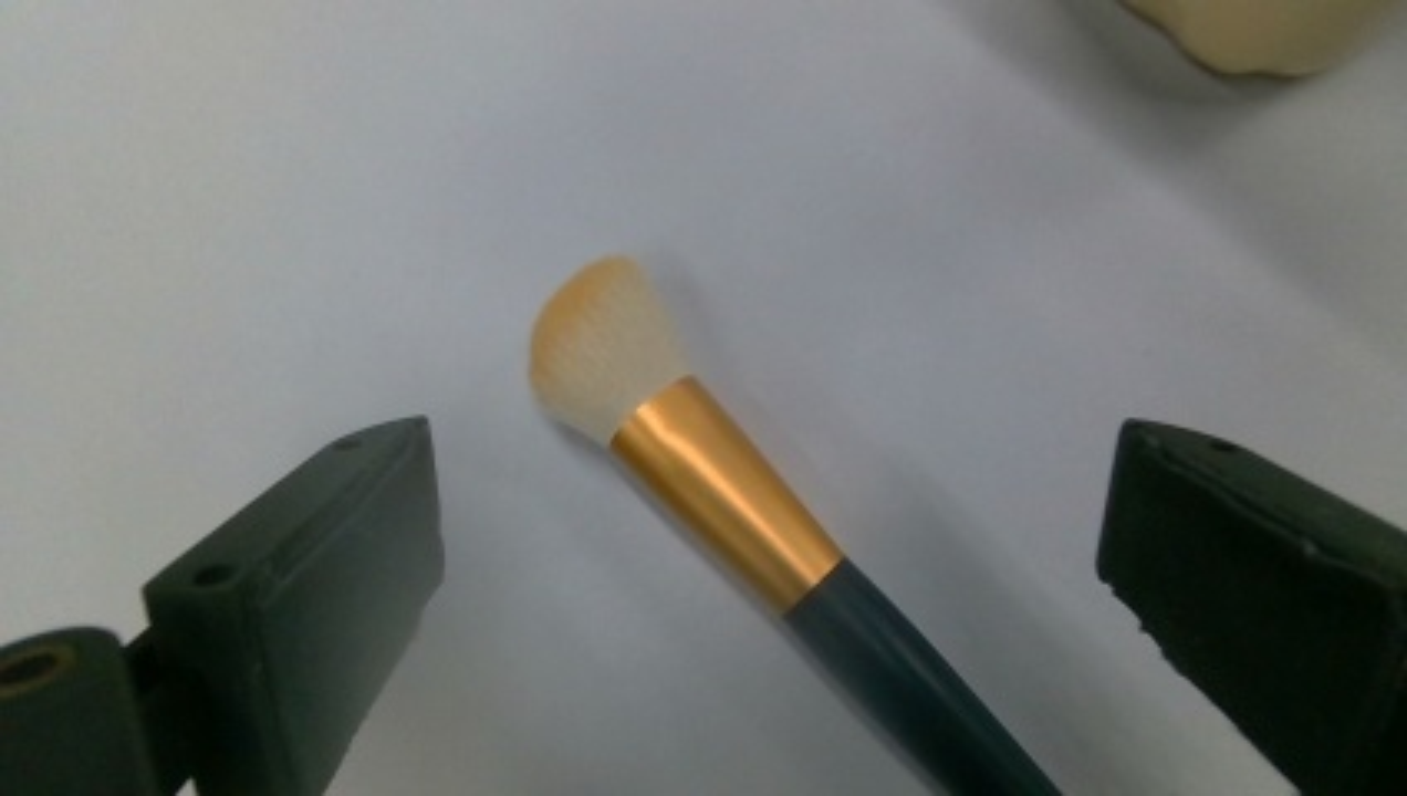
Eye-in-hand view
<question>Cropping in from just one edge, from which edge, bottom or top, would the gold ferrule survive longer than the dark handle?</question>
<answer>bottom</answer>
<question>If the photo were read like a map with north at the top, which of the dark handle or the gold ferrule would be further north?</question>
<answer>the gold ferrule</answer>
